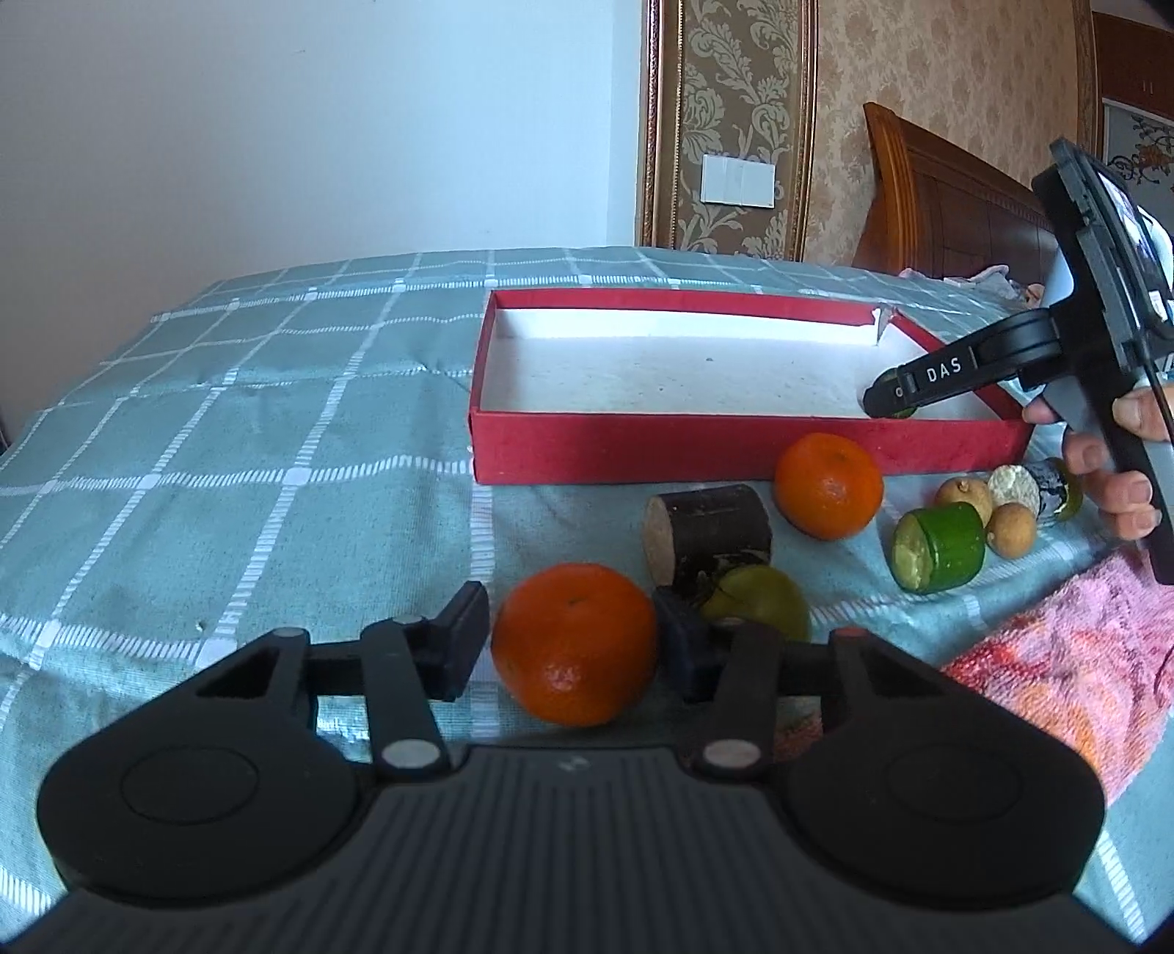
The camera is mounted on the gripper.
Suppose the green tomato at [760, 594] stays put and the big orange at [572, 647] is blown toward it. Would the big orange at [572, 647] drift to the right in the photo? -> yes
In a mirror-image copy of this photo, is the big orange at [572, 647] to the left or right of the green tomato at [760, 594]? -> right
